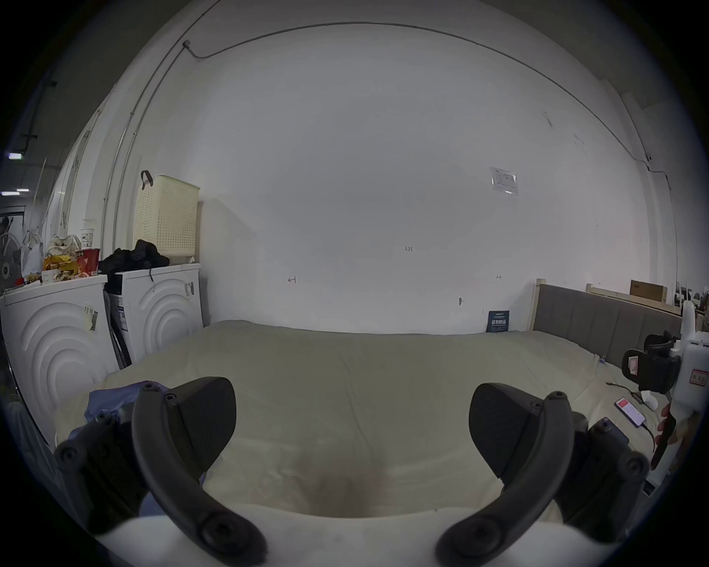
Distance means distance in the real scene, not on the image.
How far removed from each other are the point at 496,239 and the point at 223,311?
70.55 inches

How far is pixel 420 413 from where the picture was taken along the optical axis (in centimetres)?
46.3

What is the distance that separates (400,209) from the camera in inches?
42.87

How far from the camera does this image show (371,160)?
1059 millimetres

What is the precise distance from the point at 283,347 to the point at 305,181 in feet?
2.94

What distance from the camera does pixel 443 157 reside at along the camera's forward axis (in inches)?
40.84

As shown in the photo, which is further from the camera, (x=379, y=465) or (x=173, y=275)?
(x=173, y=275)

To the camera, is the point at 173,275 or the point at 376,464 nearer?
the point at 376,464

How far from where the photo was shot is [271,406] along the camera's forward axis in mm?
458

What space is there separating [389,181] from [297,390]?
1.09m

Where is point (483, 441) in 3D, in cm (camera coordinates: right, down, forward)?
(5.6, 6.8, 6.3)

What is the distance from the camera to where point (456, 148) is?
1.02 m

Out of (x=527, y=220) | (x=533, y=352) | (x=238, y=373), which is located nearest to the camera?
(x=238, y=373)

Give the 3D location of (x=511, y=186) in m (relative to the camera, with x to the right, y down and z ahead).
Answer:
(1.034, -0.649, 1.034)

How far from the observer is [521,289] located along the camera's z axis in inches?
43.58

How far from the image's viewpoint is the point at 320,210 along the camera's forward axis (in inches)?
43.53

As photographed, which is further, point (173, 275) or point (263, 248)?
point (263, 248)

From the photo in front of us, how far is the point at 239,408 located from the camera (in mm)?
426

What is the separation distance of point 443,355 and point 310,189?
42.97 inches

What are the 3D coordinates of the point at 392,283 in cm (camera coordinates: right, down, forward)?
(20.7, -0.5, 113.5)

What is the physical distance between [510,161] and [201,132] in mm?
2289

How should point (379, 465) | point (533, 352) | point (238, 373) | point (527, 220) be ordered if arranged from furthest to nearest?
1. point (527, 220)
2. point (533, 352)
3. point (238, 373)
4. point (379, 465)

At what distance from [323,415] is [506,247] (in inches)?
52.54
